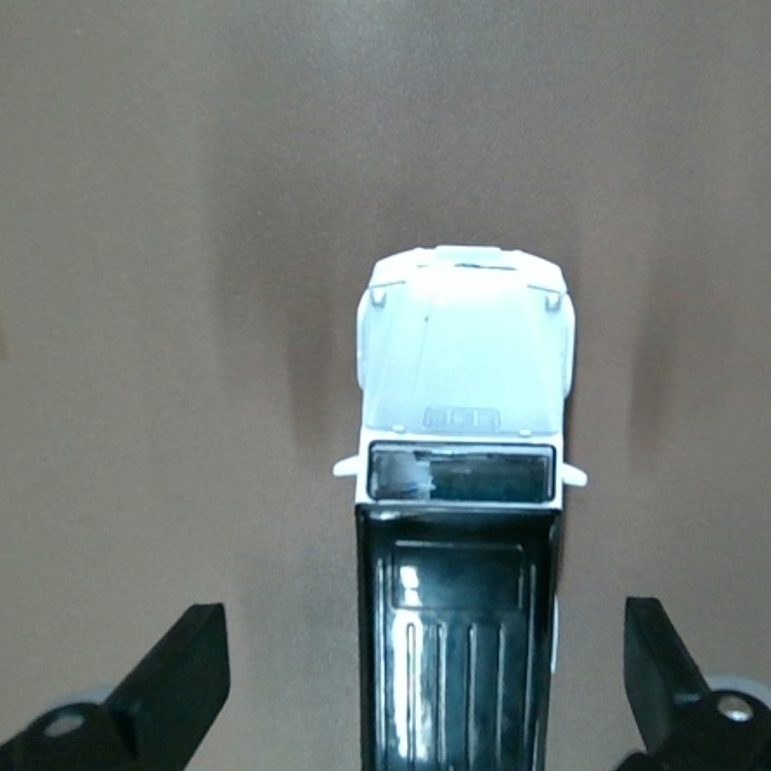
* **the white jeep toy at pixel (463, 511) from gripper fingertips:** 4.1 cm
